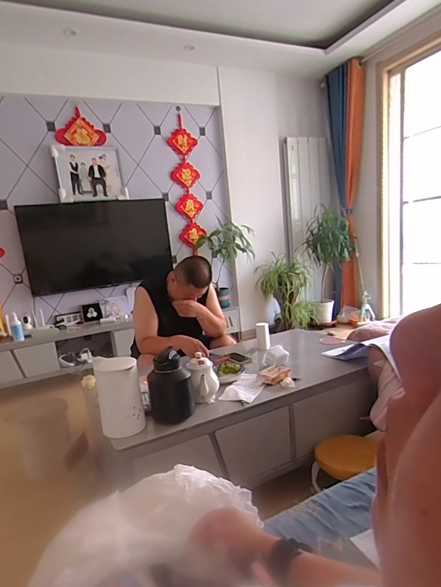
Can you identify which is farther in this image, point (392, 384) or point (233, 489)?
point (392, 384)

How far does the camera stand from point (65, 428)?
5.820 ft

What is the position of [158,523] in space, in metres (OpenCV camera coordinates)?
(-0.113, 0.420, 0.629)

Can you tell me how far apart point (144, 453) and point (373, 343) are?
37.51 inches

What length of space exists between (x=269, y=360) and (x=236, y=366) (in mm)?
148

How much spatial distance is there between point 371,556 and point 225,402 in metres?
0.702

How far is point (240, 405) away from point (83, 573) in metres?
0.797

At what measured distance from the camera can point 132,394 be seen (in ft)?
3.720

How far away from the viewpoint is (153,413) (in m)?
1.198

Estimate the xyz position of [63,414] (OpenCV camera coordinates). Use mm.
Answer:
(-826, 636, 1832)

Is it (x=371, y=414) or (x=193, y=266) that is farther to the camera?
(x=193, y=266)

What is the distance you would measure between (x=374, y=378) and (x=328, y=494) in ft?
2.361

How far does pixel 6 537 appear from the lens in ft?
4.424

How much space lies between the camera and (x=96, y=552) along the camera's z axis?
0.571 meters

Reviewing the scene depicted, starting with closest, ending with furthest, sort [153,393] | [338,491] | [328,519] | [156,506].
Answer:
[156,506] < [328,519] < [338,491] < [153,393]

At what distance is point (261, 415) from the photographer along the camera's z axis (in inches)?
53.29

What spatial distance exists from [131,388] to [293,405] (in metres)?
0.625

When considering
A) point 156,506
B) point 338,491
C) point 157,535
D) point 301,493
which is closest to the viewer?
point 157,535

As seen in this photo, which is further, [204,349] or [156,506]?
[204,349]

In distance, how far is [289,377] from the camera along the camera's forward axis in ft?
4.679

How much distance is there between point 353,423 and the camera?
5.005 ft

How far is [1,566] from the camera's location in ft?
4.165

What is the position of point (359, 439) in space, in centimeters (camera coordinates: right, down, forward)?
(53.5, 56.8, 141.0)
